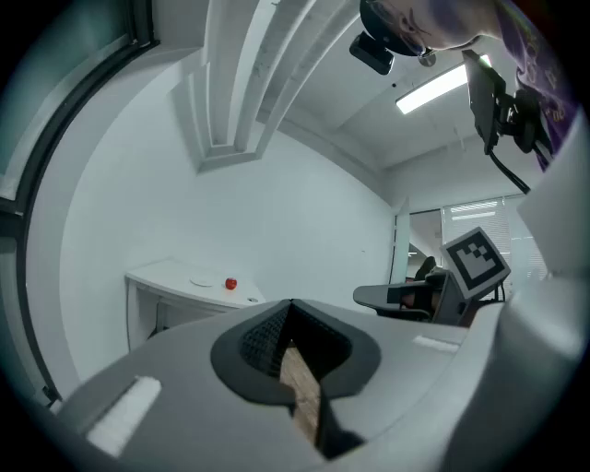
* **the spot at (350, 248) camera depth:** 1.88 m
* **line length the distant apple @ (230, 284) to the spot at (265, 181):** 1.08 m
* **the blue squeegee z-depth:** not in frame
